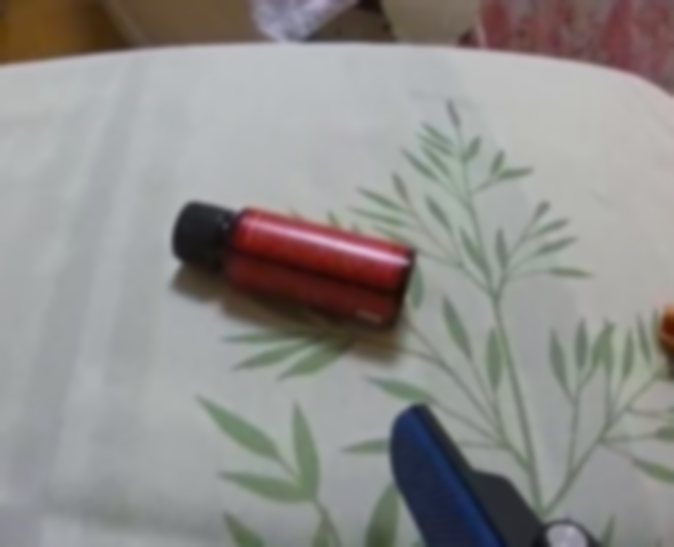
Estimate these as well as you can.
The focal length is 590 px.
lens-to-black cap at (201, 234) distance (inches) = 6.6
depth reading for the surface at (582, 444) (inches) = 6.0
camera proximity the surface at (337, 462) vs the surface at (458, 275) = surface at (337, 462)
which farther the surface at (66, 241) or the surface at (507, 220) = surface at (507, 220)
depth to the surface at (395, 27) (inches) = 19.4
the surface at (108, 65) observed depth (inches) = 10.7
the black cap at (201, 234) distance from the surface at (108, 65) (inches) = 6.3
